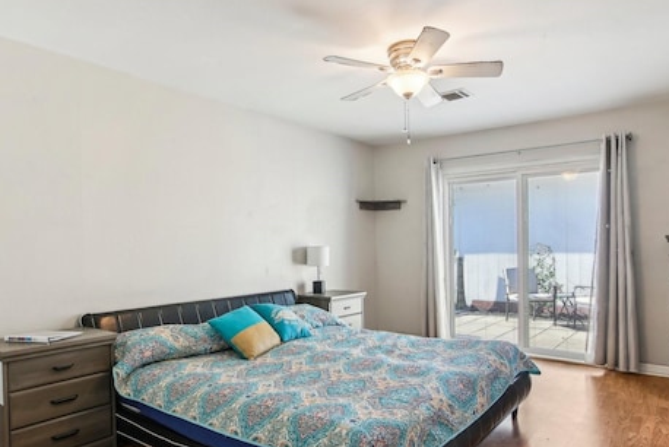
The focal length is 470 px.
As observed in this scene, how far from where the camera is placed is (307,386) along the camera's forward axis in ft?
7.92

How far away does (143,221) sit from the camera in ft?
11.7

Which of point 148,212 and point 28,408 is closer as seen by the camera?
point 28,408

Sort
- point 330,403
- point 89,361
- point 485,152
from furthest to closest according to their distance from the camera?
point 485,152 > point 89,361 > point 330,403

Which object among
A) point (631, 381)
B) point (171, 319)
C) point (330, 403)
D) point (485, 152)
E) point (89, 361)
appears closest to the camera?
point (330, 403)

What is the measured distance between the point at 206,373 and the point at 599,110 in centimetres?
438

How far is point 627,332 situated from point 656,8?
118 inches

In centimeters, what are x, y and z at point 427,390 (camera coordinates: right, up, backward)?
(46, -83, -228)

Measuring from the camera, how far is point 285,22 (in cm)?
277

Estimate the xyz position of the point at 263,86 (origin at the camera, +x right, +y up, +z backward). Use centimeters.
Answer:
(-58, 109, -385)

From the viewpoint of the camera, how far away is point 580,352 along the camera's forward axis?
493cm

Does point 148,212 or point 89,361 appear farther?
point 148,212

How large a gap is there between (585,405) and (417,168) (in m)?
3.28

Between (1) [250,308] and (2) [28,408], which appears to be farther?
(1) [250,308]

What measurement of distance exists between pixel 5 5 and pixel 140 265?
5.90 ft

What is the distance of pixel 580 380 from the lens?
4.23 meters

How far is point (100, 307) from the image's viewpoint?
3.26 metres

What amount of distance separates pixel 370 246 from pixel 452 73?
136 inches

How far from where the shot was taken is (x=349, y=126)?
5.17 meters

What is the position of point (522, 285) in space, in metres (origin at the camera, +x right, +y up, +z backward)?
(2.09, -0.70, -5.24)

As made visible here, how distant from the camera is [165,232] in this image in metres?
3.72

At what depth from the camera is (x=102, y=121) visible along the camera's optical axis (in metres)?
3.37

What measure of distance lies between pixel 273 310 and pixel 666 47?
3.33m
